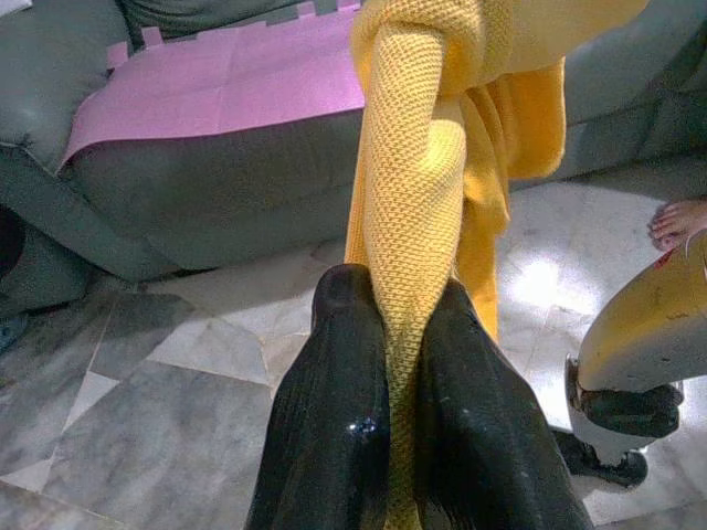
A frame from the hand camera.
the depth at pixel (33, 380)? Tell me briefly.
Approximately 105.0 cm.
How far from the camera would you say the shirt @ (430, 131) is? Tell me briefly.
About 8.1 cm from the camera.
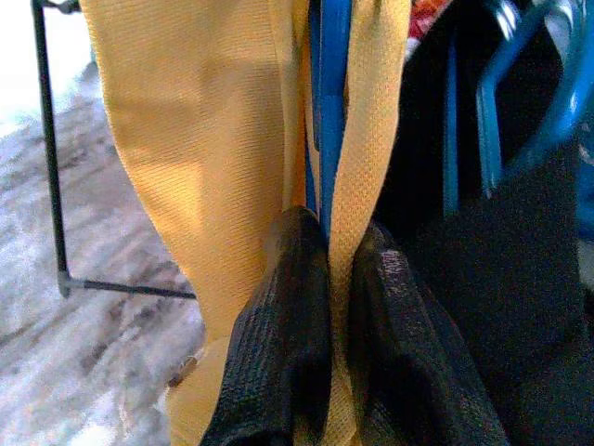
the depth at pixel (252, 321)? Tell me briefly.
Approximately 6.3 cm.
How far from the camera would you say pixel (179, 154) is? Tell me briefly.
About 12.2 cm from the camera.
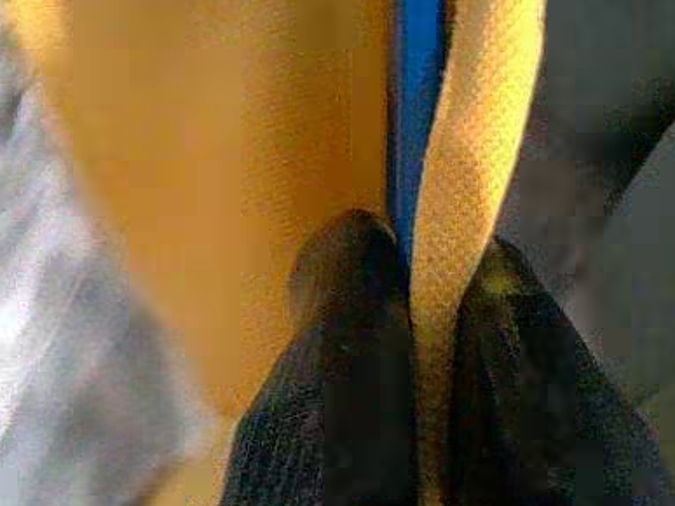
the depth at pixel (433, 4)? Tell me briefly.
Approximately 6.5 cm.
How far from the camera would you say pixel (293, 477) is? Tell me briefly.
About 5.7 cm from the camera.
